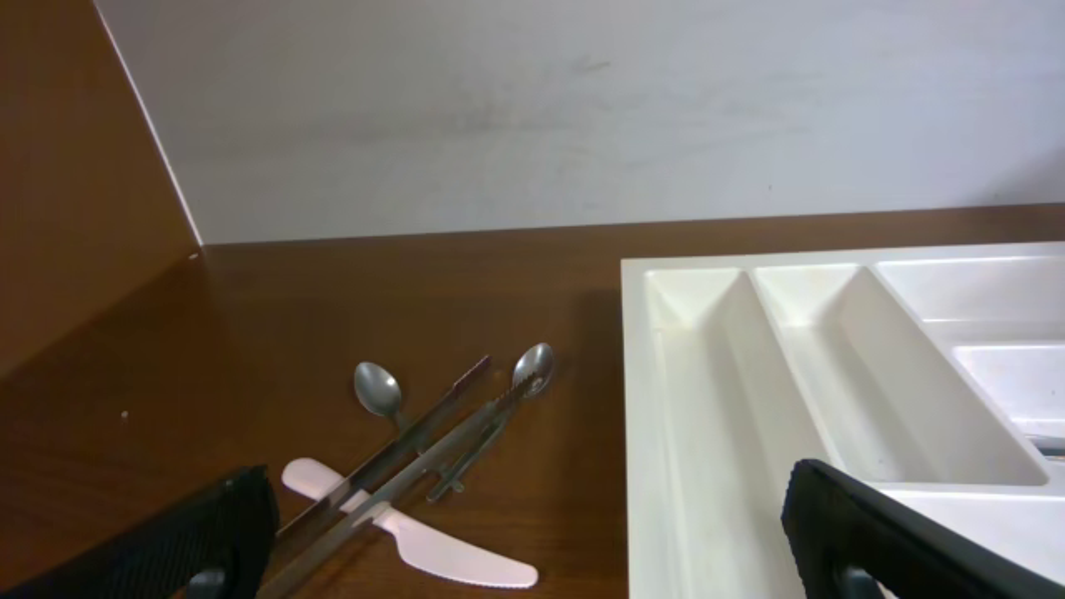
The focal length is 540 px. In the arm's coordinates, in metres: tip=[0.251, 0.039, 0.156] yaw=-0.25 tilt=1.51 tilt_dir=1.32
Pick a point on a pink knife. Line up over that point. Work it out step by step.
Pink knife: at (436, 554)
Spot straight below the gripper: below the image
Gap right in the image ≈ -0.066 m
Gap up in the image ≈ 0.105 m
Image right, in the arm's axes = (cos(yaw), sin(yaw)) = (cos(-0.25), sin(-0.25)) = (0.969, -0.247)
Image up, in the arm's axes = (-sin(yaw), cos(yaw)) = (0.247, 0.969)
Move = gap right * image right + gap up * image up = -0.066 * (0.969, -0.247) + 0.105 * (0.247, 0.969) = (-0.038, 0.118) m
Goal = tip + move = (0.251, 0.039) + (-0.038, 0.118) = (0.213, 0.157) m
Distance to move = sqrt((-0.038)^2 + 0.118^2) = 0.124 m
Lined up before the move (within 0.02 m)? 0.124 >= 0.02, so no
